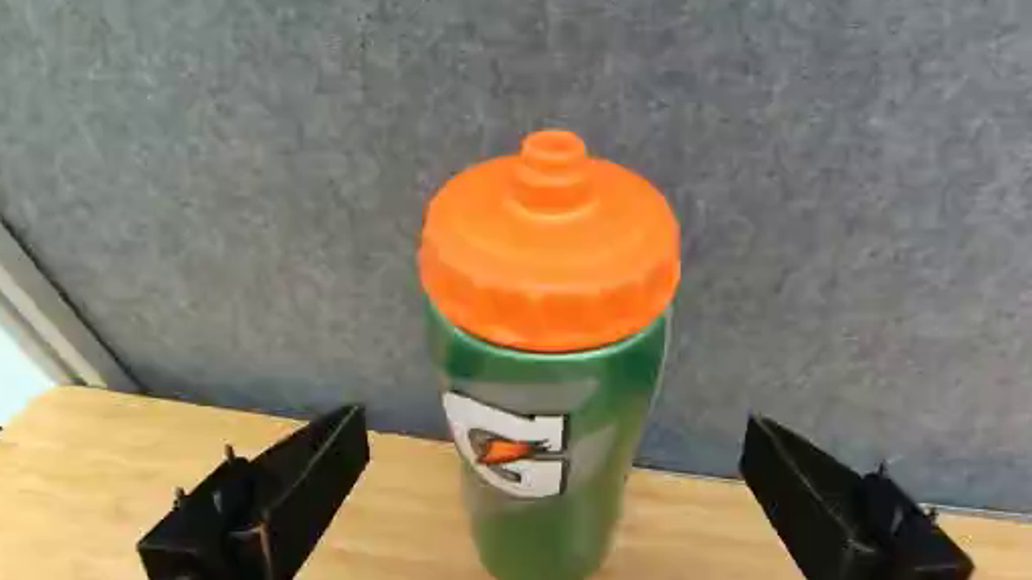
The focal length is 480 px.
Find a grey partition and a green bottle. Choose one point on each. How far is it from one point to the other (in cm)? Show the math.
Grey partition: pixel (857, 112), depth ≈ 16.7 cm
Green bottle: pixel (576, 506), depth ≈ 17.1 cm
Gap across the image ≈ 17.0 cm
Depth gap = 17.1 - 16.7 = 0.4 cm
Distance = sqrt(gap across the image^2 + depth gap^2) = sqrt(17.0^2 + 0.4^2) = 17.0 cm
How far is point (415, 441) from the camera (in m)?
0.302
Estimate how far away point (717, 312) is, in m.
0.236
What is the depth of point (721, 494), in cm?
28.4
